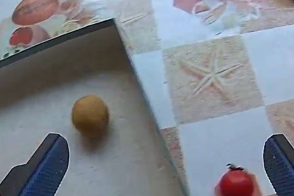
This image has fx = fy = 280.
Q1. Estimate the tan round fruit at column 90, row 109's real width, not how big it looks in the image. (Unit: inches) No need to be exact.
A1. 1 inch

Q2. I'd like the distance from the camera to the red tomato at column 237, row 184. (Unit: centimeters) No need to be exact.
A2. 16 centimeters

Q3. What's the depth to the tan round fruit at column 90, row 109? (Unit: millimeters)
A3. 181 millimeters

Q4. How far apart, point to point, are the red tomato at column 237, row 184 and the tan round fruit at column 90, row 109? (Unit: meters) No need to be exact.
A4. 0.11 meters

